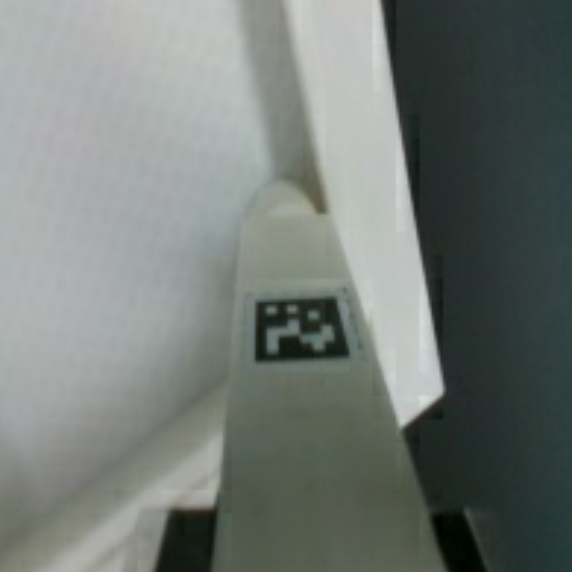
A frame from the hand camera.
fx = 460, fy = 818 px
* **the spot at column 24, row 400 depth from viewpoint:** 18.7 centimeters
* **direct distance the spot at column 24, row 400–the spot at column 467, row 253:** 18.7 centimeters
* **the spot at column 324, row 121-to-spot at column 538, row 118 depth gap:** 3.6 centimeters
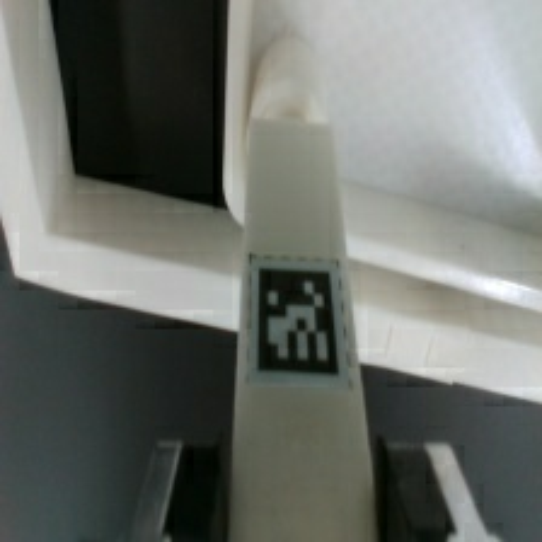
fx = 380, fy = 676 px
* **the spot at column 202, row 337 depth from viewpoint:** 23.7 centimeters
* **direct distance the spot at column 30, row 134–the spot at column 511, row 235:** 22.6 centimeters
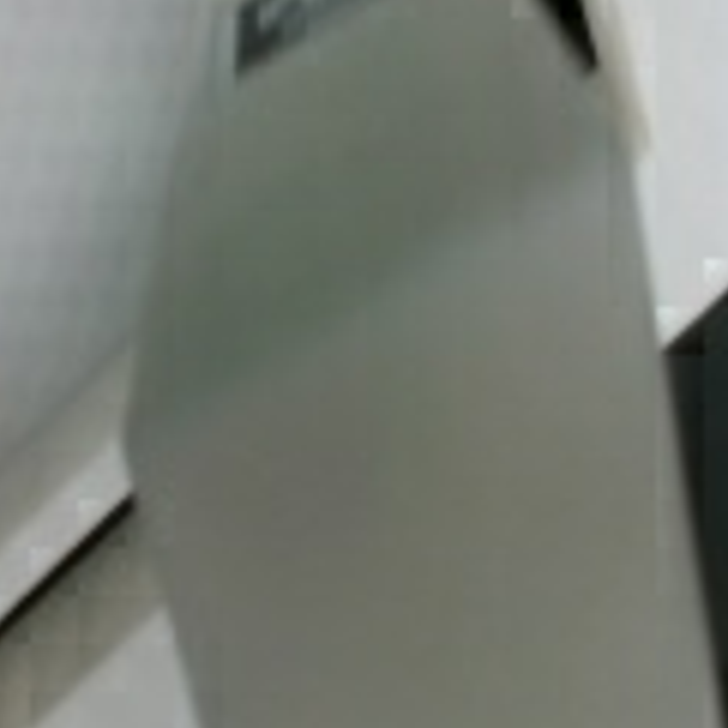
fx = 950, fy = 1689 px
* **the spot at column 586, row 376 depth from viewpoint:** 8.0 centimeters
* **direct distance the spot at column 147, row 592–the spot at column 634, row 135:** 9.8 centimeters
